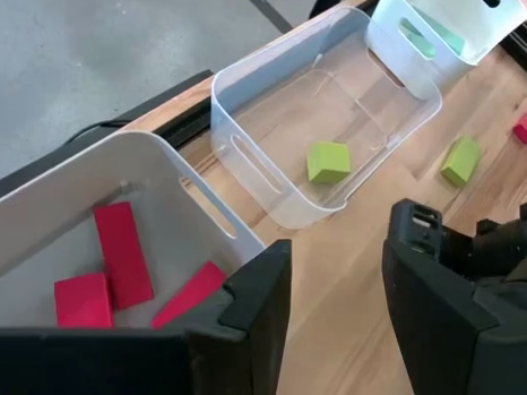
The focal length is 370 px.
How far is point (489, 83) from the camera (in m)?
0.522
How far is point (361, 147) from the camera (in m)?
0.392
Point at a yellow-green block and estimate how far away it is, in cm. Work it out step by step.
Position in the image: (328, 163)
Edge pixels: (305, 164), (350, 164)
Size in pixels = 350 - 305 = 45 px
Real size ~ 4.3 cm
Depth = focal length * real size / size in pixels = 370 * 4.3 / 45 = 35.4 cm
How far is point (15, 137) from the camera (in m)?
1.041
